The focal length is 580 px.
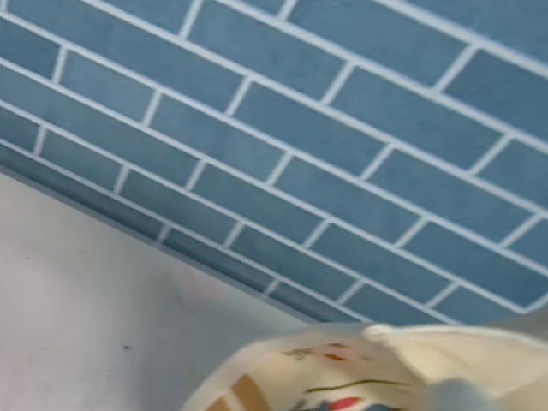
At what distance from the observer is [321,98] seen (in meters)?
0.518

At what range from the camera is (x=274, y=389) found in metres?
0.280

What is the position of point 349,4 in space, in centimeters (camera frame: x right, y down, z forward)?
(4.1, -12.6, 47.9)

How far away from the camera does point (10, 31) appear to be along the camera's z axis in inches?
18.96

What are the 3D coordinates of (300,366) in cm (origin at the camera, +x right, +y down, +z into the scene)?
(1.1, 6.7, 27.2)

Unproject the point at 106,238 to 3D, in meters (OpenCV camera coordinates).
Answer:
(-0.165, 0.029, 0.579)

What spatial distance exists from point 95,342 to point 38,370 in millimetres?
62

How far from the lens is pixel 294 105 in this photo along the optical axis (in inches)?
20.55

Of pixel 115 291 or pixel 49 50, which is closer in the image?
pixel 49 50

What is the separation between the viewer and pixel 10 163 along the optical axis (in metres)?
0.556

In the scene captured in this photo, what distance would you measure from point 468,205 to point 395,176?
0.205ft

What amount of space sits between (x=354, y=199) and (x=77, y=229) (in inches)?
9.96

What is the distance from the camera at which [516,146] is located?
543mm

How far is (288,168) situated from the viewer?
557 mm

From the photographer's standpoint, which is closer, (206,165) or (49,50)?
(49,50)

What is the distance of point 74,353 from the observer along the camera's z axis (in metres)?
0.467

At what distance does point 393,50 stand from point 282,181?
0.125 meters

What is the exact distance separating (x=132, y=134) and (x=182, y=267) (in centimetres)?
14.1

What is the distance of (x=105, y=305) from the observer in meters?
0.520

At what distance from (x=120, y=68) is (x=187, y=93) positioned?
0.060m
